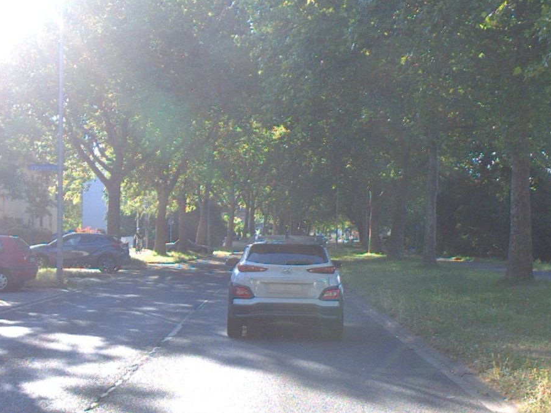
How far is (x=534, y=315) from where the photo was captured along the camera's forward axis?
57.5ft

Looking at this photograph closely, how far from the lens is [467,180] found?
69.3 m

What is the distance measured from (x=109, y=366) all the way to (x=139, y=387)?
193cm

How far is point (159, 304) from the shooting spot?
897 inches

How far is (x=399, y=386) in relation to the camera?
10.5 meters

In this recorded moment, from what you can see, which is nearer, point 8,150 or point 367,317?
point 367,317

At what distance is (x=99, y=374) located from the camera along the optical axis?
36.3 ft

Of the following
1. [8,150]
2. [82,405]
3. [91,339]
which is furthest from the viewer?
[8,150]

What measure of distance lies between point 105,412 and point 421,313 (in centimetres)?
1082

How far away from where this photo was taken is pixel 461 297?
22.0 m

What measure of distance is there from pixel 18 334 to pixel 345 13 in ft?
32.4

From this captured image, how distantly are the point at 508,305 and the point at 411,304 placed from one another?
207 cm

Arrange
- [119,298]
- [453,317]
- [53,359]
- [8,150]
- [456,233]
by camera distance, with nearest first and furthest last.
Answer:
[53,359], [453,317], [119,298], [8,150], [456,233]

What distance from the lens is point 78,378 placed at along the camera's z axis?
10.7 m

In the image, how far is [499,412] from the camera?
8.96m

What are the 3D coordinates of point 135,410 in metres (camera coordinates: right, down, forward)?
(-1.26, 1.75, 8.85)

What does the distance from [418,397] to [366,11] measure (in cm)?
1183

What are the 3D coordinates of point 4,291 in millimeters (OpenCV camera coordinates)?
(-6944, 2067, 25346)

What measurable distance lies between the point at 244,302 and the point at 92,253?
25.5 meters

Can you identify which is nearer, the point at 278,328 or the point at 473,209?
the point at 278,328

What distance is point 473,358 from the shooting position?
39.9 ft

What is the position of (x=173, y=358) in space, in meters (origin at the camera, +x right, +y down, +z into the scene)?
(-1.30, 1.85, 12.60)
